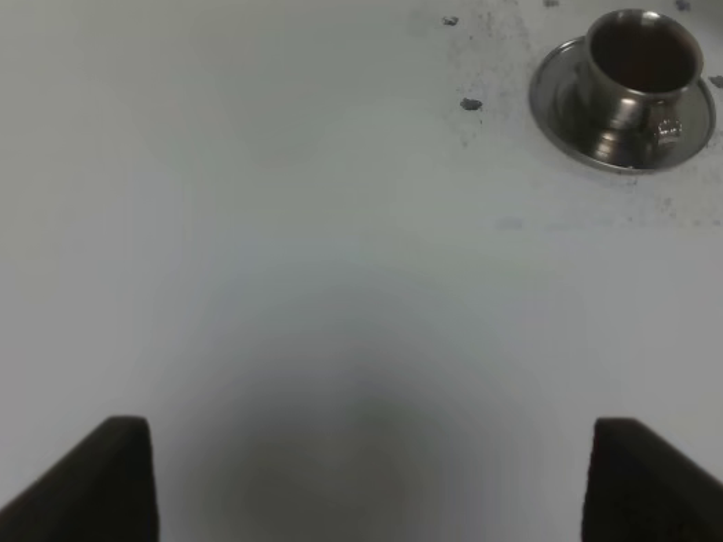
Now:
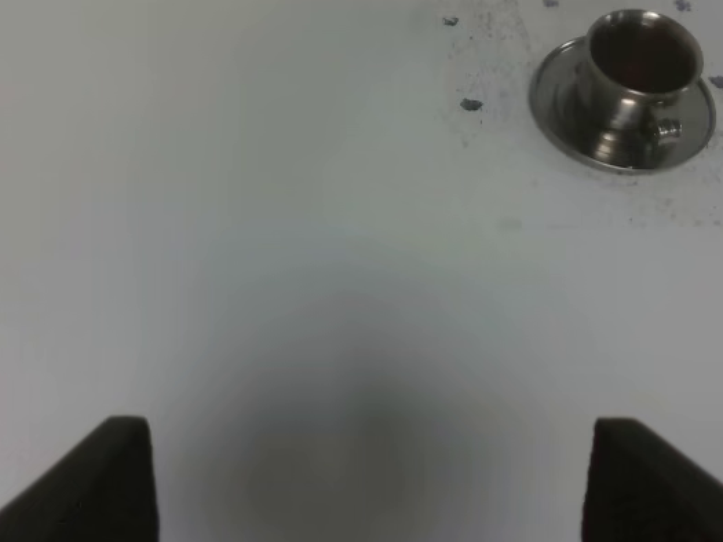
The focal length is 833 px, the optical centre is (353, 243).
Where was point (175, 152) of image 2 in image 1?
[174, 151]
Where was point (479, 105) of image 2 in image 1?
[479, 104]
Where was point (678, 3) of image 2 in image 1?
[678, 3]
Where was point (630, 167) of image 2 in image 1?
[630, 166]
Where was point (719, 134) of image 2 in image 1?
[719, 133]
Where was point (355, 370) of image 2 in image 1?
[355, 370]
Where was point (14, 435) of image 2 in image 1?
[13, 434]
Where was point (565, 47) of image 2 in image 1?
[564, 47]
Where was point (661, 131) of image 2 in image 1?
[661, 131]
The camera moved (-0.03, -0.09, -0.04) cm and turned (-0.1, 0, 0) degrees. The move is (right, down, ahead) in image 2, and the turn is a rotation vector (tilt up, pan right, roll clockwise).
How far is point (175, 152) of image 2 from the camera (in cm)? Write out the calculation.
In image 1: (174, 151)
Lens distortion: small
With the camera's turn undone = (174, 151) rotated by (0.1, 0, 0) degrees = (174, 150)
Shift in y = 150 - 152 = -2 px, too small to triangulate
Depth ~ 41.1 cm
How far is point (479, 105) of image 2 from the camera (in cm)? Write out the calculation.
In image 1: (479, 104)
Lens distortion: small
With the camera's turn undone = (479, 104) rotated by (0.1, 0, 0) degrees = (479, 103)
Shift in y = 103 - 105 = -2 px, too small to triangulate
Depth ~ 43.9 cm
